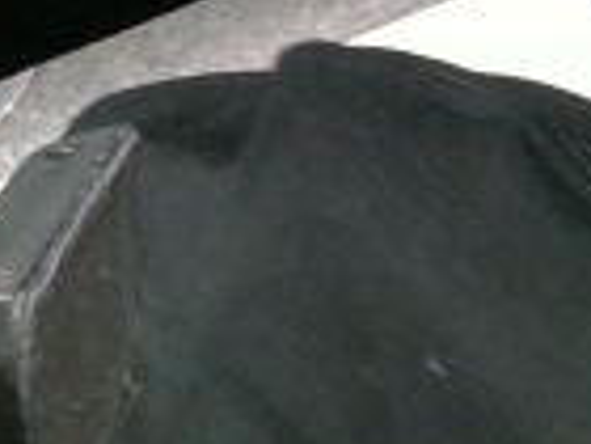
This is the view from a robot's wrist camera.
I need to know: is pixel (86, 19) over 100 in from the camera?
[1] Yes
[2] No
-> 2
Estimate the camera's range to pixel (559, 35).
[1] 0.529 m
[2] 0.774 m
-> 1
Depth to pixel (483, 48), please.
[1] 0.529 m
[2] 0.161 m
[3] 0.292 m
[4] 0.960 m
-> 1
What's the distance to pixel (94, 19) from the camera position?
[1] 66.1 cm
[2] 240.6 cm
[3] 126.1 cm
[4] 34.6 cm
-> 3
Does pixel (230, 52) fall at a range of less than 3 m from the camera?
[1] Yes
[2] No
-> 1
